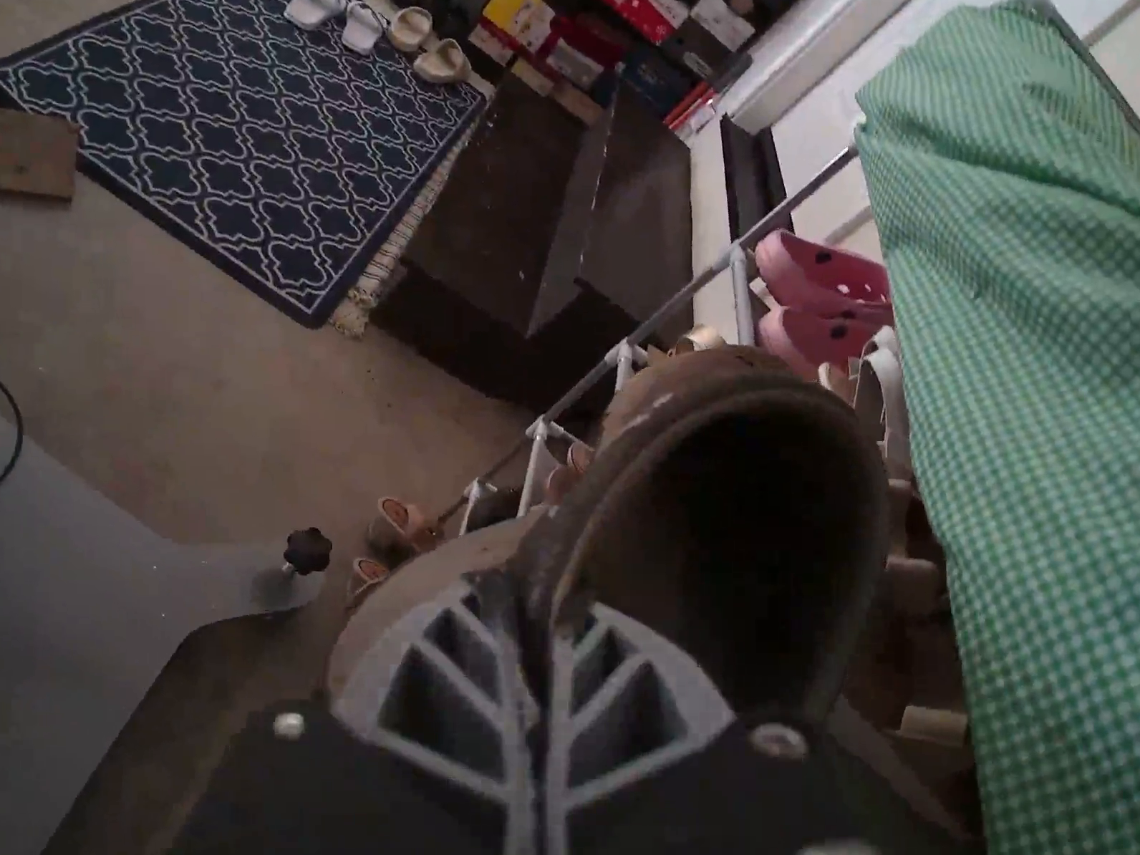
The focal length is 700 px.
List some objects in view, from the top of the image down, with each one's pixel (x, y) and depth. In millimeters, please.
- white sandal: [363, 28], 1852 mm
- white sandal: [409, 30], 1986 mm
- white sandal: [447, 63], 2035 mm
- pink clog: [805, 340], 597 mm
- white sandal: [879, 402], 481 mm

